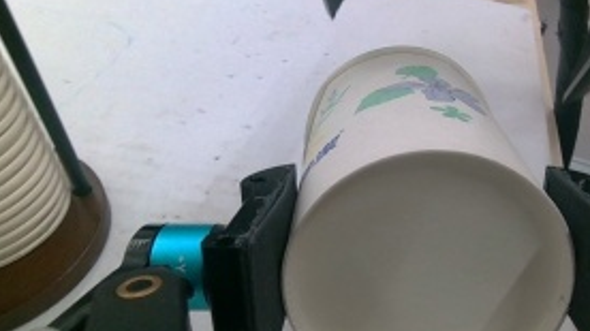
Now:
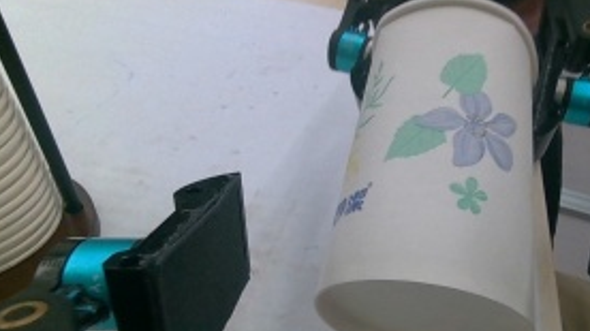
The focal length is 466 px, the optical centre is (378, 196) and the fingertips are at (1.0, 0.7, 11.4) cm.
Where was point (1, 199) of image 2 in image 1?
[9, 186]
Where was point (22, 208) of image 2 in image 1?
[31, 194]
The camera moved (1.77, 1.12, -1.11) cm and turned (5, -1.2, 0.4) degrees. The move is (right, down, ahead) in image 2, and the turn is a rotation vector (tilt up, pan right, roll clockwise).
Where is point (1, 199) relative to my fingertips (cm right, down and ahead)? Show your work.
Match in image 1: (9, 186)
Lens distortion: small
With the camera's turn undone = (9, 186) rotated by (-5, 1.2, -0.4) degrees = (24, 229)
Parallax in y = 229 - 199 = 30 px
Pixels from centre = 229 - 196 = 33 px
Depth = (focal length * move down - pixels from centre * move ahead) / parallax = (466 * 1.12 - 33 * (-1.11)) / 30 = (521.92 - (-36.63)) / 30 = 558.55 / 30 = 18.6 cm
Right of the camera: about -15.3 cm
Down from the camera: about 0.1 cm
From the fingertips = (right, down, depth) - fingertips = (-15.3, 0.1, 18.6) - (1.0, 0.7, 11.4) = (-16.3, -0.6, 7.2) cm
Between the fingers? no
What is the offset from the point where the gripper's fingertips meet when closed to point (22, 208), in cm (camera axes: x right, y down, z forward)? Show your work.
Match in image 1: (31, 194)
Lens distortion: small
With the camera's turn undone = (31, 194) rotated by (-5, 1.2, -0.4) degrees = (45, 237)
Parallax in y = 237 - 208 = 29 px
Pixels from centre = 237 - 196 = 41 px
Depth = (focal length * move down - pixels from centre * move ahead) / parallax = (466 * 1.12 - 41 * (-1.11)) / 29 = (521.92 - (-45.51)) / 29 = 567.43 / 29 = 19.6 cm
Right of the camera: about -15.2 cm
Down from the camera: about 0.5 cm
From the fingertips = (right, down, depth) - fingertips = (-15.2, 0.5, 19.6) - (1.0, 0.7, 11.4) = (-16.2, -0.2, 8.2) cm
Between the fingers? no
